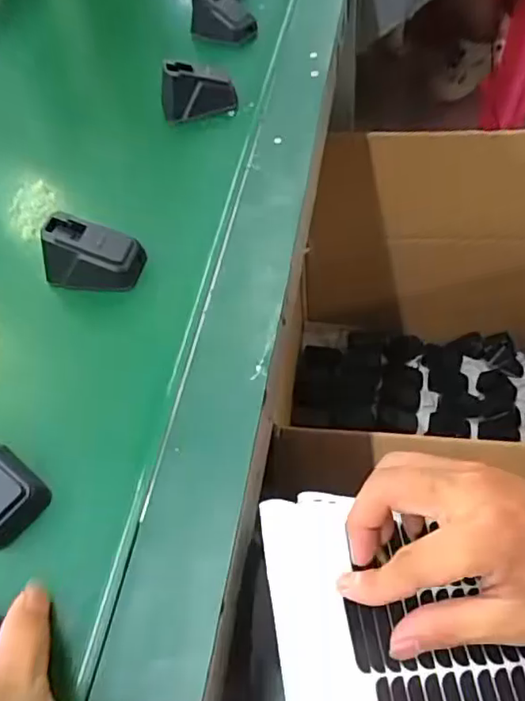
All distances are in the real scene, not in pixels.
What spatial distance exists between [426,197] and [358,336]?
30.6cm

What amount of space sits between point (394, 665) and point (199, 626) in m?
0.097

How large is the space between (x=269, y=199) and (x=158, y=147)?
2.320 ft

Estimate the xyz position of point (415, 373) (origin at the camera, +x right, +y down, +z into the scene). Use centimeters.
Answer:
(26.8, 4.1, 98.8)

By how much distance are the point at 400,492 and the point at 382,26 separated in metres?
0.815

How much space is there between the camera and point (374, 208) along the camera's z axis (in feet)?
2.698

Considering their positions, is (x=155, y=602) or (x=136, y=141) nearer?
(x=155, y=602)

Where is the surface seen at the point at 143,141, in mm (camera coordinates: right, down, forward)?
(-219, -382, 1067)

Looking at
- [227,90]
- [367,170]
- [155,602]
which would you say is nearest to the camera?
[155,602]

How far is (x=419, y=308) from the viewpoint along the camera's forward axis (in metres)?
0.946

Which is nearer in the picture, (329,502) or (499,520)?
(499,520)

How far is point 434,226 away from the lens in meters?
0.841

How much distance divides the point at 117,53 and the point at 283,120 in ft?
0.920

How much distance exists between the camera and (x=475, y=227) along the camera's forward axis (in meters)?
0.839

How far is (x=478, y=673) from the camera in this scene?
10.58 inches

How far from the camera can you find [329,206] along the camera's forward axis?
2.655 ft

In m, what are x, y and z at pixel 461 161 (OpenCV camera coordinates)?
(0.262, -0.247, 0.760)

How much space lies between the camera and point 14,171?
108.1cm

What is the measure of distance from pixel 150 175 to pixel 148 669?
101.5 cm

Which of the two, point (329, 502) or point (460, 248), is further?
point (460, 248)

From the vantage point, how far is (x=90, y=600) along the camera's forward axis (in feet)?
0.994

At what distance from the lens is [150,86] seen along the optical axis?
0.963 m

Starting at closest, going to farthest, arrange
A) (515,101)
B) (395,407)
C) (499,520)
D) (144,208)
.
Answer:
(499,520), (395,407), (144,208), (515,101)
